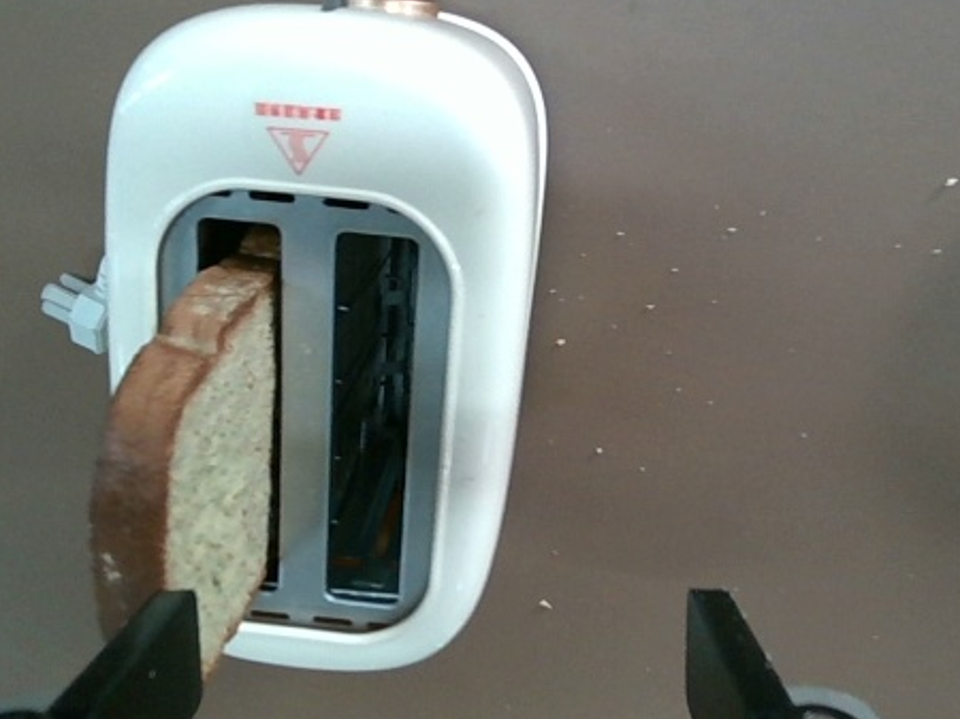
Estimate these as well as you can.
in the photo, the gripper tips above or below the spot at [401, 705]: above
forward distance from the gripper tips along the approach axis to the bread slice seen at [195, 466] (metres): 0.040
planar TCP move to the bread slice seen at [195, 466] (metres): 0.064 to the left; 0.017 up
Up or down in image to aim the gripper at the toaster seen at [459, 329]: up
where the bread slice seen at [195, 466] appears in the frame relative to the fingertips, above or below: above
